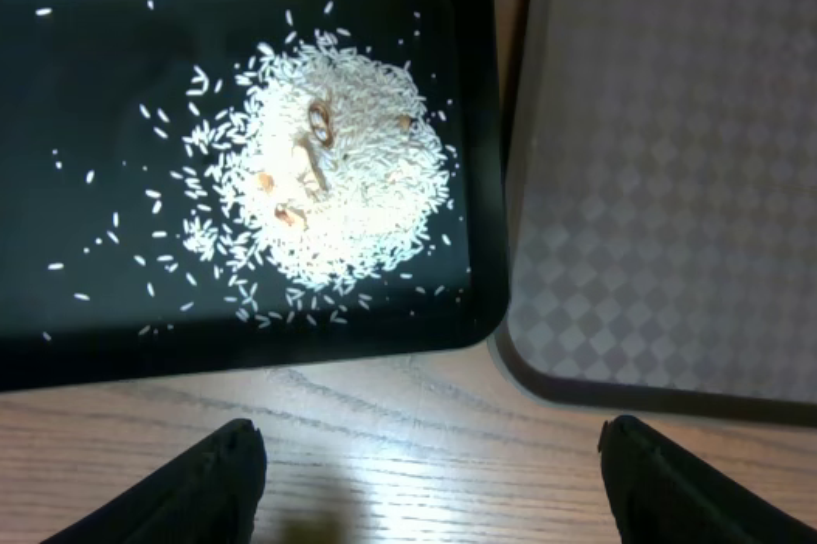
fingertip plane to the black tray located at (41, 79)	18 centimetres
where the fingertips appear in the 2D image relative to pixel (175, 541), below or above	Above
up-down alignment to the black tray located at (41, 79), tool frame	5 centimetres up
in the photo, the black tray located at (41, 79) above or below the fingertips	Above
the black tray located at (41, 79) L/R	Left
